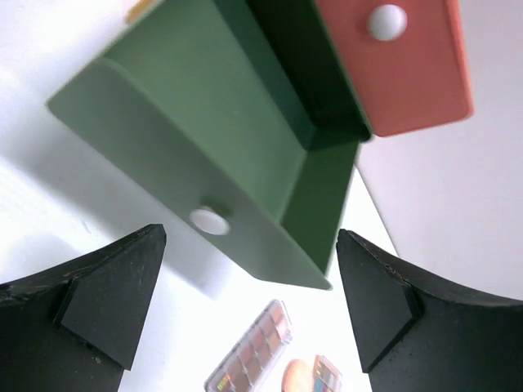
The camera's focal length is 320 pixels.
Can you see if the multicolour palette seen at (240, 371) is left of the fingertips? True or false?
true

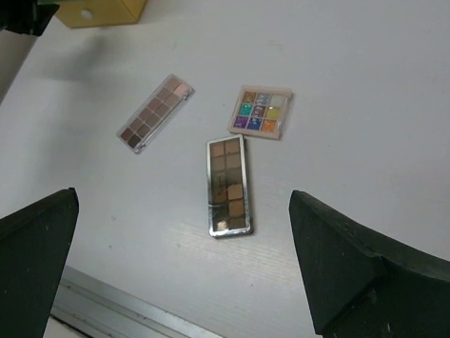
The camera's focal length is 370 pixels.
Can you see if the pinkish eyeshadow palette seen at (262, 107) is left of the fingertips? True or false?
false

